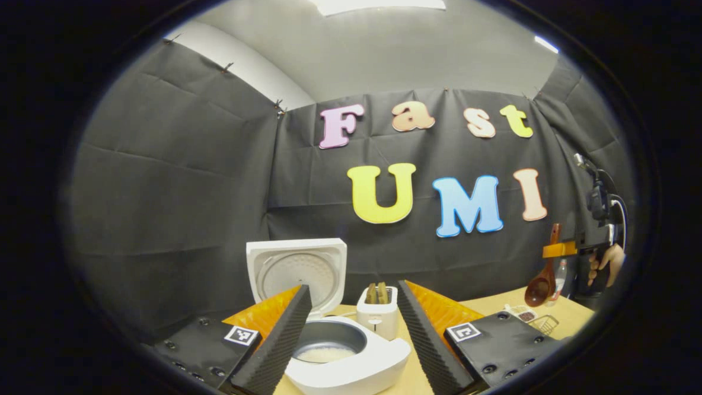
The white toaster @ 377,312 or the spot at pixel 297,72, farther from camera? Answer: spot at pixel 297,72
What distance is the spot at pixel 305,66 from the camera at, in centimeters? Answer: 210.4
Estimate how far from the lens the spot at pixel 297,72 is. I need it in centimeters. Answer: 223.8
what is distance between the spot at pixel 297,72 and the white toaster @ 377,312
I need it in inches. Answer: 129.0
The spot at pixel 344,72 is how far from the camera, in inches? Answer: 90.5
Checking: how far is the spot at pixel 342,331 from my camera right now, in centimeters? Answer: 40.5
